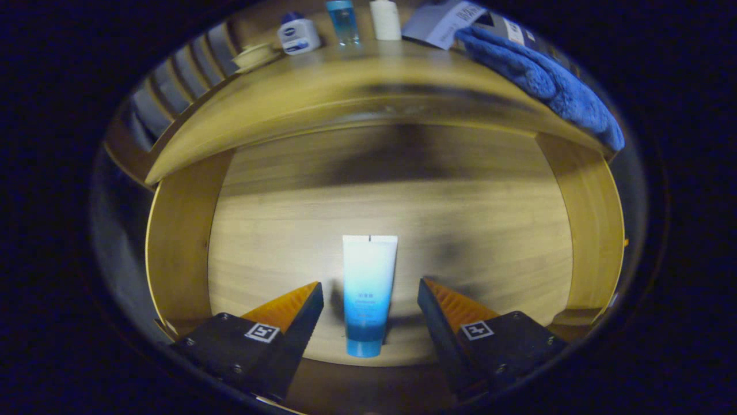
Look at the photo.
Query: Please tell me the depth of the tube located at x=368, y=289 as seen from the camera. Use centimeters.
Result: I'd estimate 13.3 centimeters.
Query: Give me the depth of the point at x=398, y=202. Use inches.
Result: I'd say 7.2 inches.
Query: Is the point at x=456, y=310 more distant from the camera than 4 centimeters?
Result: Yes.
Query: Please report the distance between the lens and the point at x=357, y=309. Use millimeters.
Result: That's 128 millimeters.
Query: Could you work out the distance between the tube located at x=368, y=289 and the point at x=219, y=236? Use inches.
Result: They're about 8.0 inches apart.
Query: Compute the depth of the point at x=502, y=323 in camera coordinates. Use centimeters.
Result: About 6.3 centimeters from the camera.
